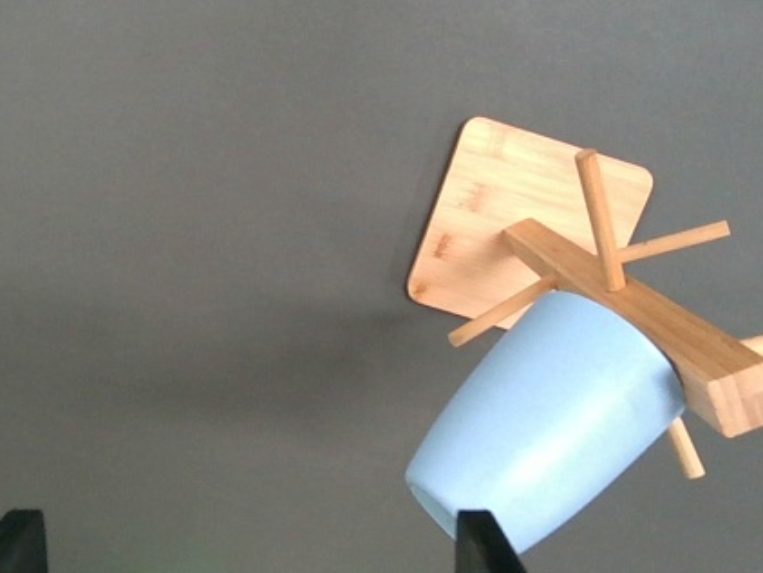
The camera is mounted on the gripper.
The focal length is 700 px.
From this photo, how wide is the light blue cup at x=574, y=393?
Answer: 6.9 cm.
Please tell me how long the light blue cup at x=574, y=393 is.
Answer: 11.3 cm.
